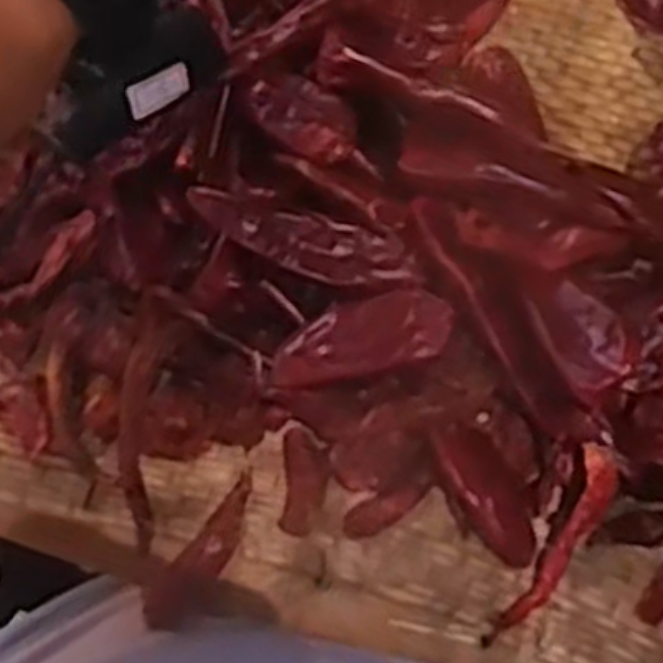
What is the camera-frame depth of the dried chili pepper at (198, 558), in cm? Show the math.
Edge pixels: (252, 487), (144, 616)
Physical size across the line of sight ≈ 6.1 cm
Apparent size = sqrt((252 - 144)^2 + (616 - 487)^2) = 168 px
Focal length ≈ 1150 px
Distance from the camera = focal length * physical size / apparent size = 1150 * 6.1 / 168 = 41.8 cm
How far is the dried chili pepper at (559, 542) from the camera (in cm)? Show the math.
Edge pixels: (594, 442), (488, 647)
Physical size across the line of sight ≈ 8.5 cm
Apparent size = sqrt((594 - 488)^2 + (647 - 442)^2) = 231 px
Distance from the camera = focal length * physical size / apparent size = 1150 * 8.5 / 231 = 42.3 cm
